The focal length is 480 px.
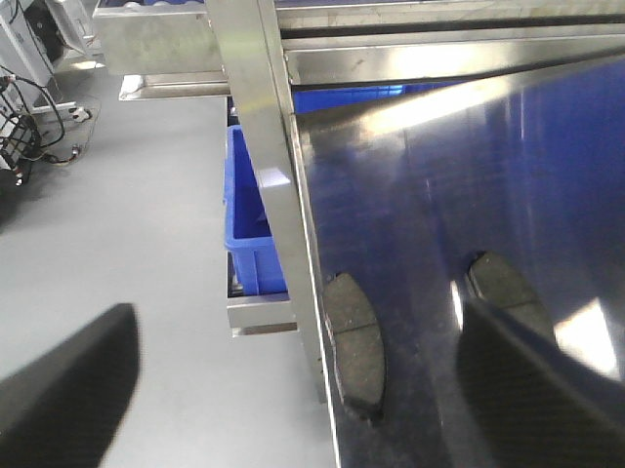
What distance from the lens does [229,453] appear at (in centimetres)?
107.8

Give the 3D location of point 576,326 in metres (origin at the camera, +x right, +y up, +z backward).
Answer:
(0.181, -0.075, -0.318)

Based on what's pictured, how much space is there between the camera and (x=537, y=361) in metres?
0.08

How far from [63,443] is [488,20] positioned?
593 mm

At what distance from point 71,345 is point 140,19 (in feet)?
1.56

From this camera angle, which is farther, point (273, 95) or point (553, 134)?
point (273, 95)

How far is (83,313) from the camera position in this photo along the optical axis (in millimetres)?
1393

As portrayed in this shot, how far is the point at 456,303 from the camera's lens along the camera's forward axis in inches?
13.48

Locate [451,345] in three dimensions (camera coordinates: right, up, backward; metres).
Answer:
(0.099, -0.089, -0.320)

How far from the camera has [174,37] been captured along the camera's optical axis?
511 mm

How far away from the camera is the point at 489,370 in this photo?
9.9cm

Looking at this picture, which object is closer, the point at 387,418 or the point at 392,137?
the point at 387,418

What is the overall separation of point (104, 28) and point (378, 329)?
40.9 centimetres

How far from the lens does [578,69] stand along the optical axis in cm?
52.7

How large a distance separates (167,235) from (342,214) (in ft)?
4.08

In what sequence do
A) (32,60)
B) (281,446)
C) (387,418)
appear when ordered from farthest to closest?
1. (32,60)
2. (281,446)
3. (387,418)

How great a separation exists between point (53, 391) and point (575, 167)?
449mm

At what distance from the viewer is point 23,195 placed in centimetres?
181.0

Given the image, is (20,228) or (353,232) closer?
(353,232)

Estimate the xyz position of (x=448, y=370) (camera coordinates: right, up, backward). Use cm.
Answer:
(9.3, -10.1, -30.8)

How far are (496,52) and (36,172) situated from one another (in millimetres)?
1856

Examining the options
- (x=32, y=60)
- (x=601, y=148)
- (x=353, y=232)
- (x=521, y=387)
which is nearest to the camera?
(x=521, y=387)

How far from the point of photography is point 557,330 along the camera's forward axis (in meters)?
0.32
